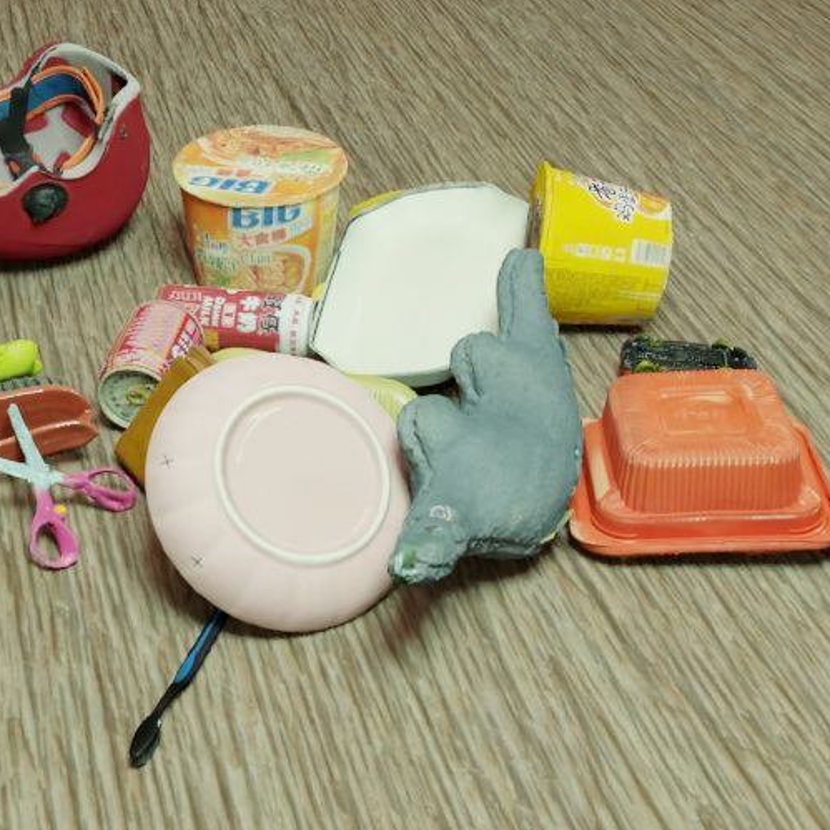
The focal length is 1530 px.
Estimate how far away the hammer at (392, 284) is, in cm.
132.5
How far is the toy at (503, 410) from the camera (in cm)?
103.9
